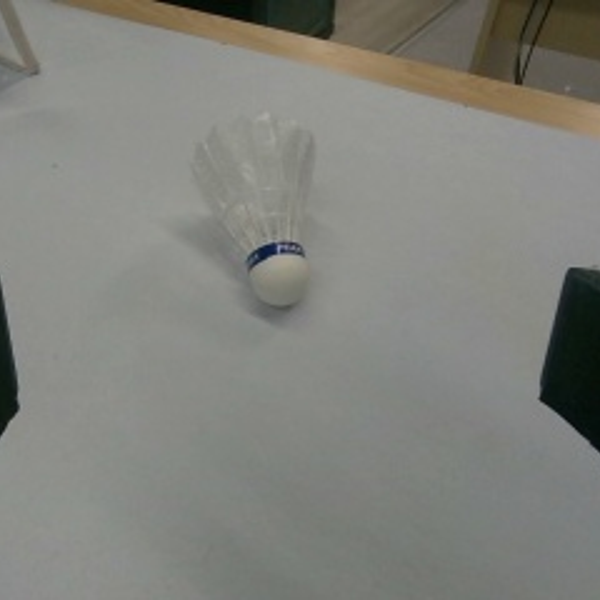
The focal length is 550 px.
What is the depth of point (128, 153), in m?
0.333
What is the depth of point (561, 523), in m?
0.175
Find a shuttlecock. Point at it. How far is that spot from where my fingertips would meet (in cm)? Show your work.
Where the fingertips would meet: at (282, 331), depth ≈ 11.2 cm
Shuttlecock: at (268, 218), depth ≈ 23.7 cm
Forward = object depth - fingertip depth = 23.7 - 11.2 = 12.5 cm
Right of the fingertips ≈ 0.4 cm
Down from the fingertips ≈ -4.2 cm
Total distance = √(forward² + right² + down²) = √(12.5² + 0.4² + (-4.2)²) = 13.2 cm
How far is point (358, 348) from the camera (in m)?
0.227
